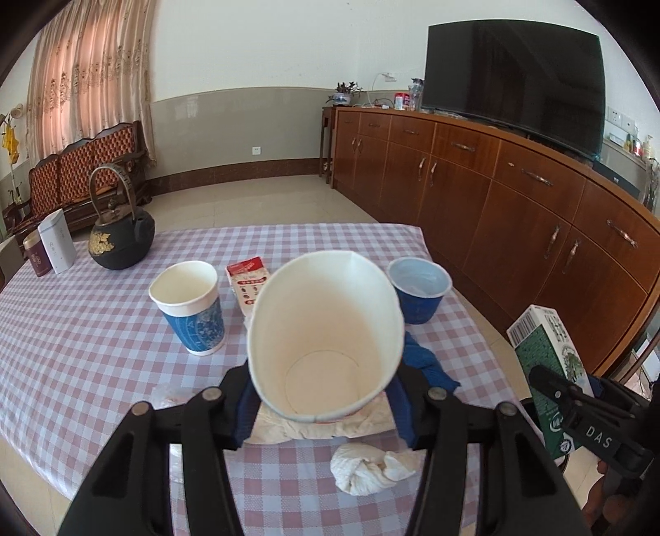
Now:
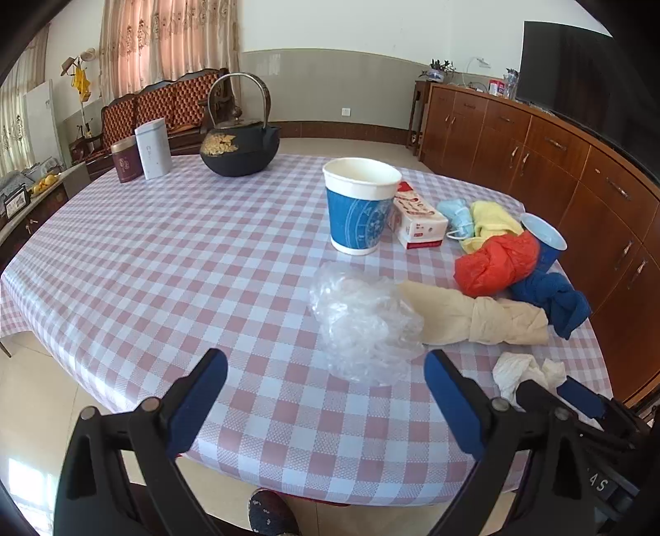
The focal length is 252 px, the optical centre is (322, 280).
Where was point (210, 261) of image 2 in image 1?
[98, 372]
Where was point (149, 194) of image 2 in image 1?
[57, 294]
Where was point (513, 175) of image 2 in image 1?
[423, 186]
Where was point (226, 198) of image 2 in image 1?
[111, 298]
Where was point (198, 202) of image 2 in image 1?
[90, 305]
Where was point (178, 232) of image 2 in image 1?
[76, 341]
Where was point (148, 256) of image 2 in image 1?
[59, 367]
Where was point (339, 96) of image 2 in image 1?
[249, 135]
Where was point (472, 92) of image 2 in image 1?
[376, 111]
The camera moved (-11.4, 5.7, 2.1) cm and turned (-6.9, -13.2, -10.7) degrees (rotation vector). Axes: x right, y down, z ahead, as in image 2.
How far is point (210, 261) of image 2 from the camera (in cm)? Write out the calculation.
In image 1: (98, 372)
Lens distortion: too large to triangulate
Estimated depth: about 24.4 cm
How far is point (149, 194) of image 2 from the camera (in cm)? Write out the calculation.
In image 1: (57, 294)
Lens distortion: too large to triangulate
Estimated depth: about 37.2 cm
